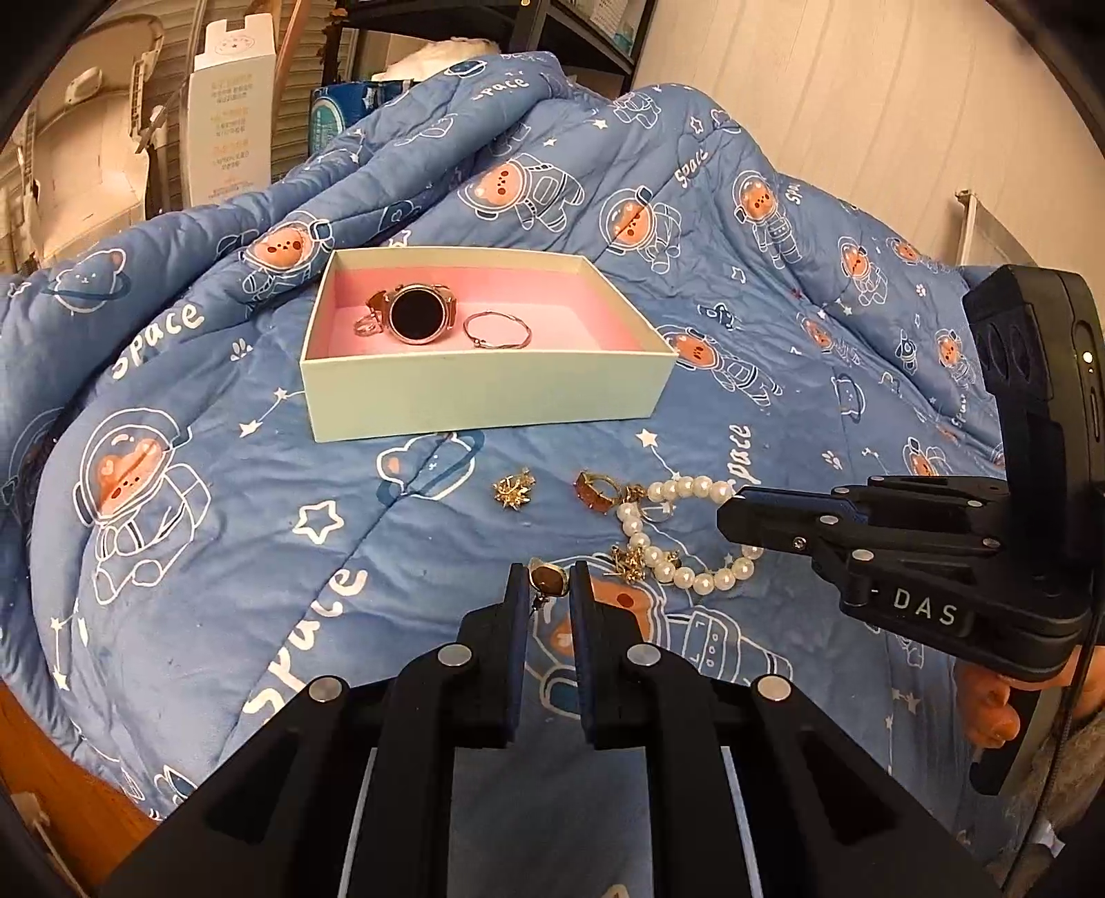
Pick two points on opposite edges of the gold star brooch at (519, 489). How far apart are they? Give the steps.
Physical size ≈ 2.1 cm
Edge pixels: (496, 500), (535, 482)
Size in pixels = sqrt((535 - 496)^2 + (500 - 482)^2) = 43 px
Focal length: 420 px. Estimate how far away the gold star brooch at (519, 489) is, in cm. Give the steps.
Distance from the camera = focal length * physical size / size in pixels = 420 * 2.1 / 43 = 20.5 cm
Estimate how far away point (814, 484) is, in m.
0.259
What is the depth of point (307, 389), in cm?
16.7
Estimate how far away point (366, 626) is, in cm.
13.6
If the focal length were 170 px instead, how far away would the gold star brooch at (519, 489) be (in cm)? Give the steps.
Distance from the camera = focal length * physical size / size in pixels = 170 * 2.1 / 43 = 8.3 cm
